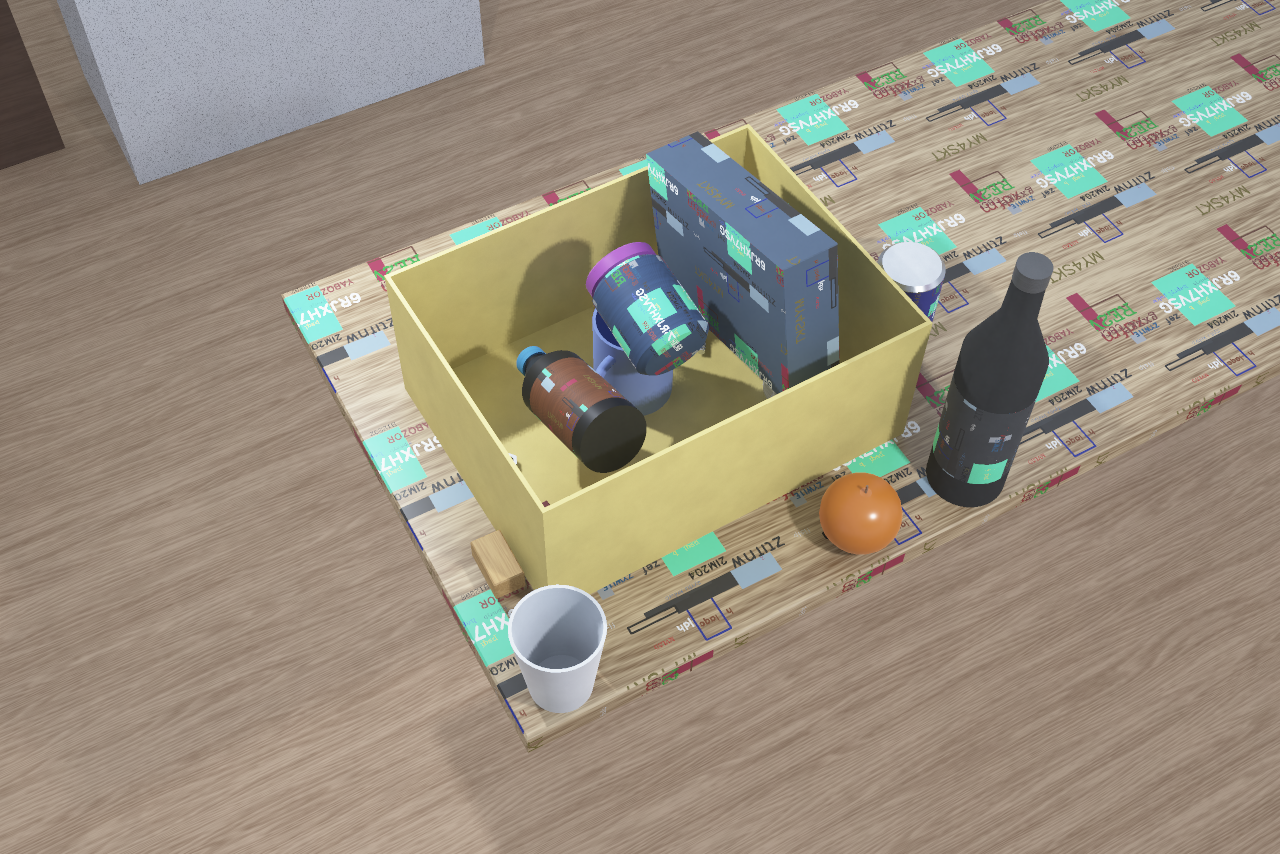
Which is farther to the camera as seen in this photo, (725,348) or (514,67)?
(514,67)

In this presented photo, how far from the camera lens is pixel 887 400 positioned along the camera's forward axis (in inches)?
56.09

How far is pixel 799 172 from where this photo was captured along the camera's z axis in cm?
171.0

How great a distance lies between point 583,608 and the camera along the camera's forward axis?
1.282 m

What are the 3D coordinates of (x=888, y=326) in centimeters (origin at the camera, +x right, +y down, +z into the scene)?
(23.4, -9.5, 142.5)

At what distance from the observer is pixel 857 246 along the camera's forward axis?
55.64 inches

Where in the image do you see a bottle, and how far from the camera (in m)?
(992, 393), 1.306 m

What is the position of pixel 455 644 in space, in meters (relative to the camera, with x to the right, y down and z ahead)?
(-0.286, 0.337, 2.343)

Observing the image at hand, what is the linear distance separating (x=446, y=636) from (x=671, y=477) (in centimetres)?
113.0

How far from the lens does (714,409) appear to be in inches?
59.35

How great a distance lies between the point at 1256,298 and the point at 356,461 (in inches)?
58.32

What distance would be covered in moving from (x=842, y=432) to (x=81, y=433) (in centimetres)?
161.6

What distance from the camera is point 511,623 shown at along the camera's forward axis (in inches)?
49.27

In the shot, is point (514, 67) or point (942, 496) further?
point (514, 67)

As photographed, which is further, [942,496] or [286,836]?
[286,836]

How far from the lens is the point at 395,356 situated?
5.070 ft

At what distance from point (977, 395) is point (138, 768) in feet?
4.806

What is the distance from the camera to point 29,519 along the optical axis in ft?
8.092
